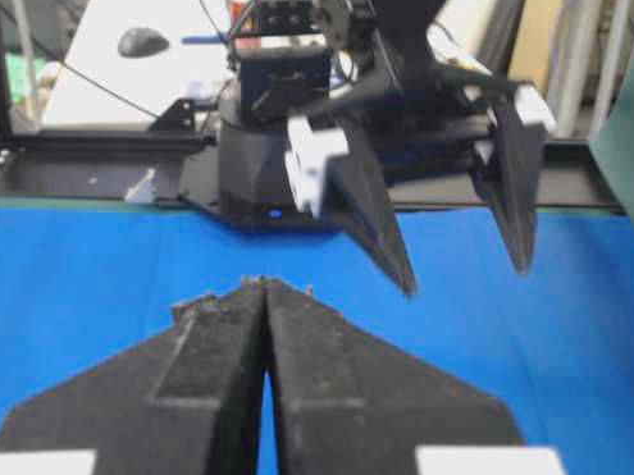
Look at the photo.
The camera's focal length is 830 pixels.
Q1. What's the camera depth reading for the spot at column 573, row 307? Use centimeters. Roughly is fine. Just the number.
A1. 71

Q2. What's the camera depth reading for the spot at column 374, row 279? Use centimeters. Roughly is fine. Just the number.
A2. 73

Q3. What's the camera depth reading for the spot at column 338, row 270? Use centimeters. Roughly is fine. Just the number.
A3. 74

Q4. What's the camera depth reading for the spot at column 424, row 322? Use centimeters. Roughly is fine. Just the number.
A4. 68

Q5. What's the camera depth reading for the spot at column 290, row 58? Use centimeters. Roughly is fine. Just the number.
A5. 72

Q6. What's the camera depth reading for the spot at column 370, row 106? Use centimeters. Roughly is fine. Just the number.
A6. 41

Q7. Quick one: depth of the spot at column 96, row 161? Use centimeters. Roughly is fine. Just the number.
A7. 93

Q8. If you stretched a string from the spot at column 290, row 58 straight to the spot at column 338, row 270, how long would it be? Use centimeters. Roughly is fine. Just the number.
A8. 19

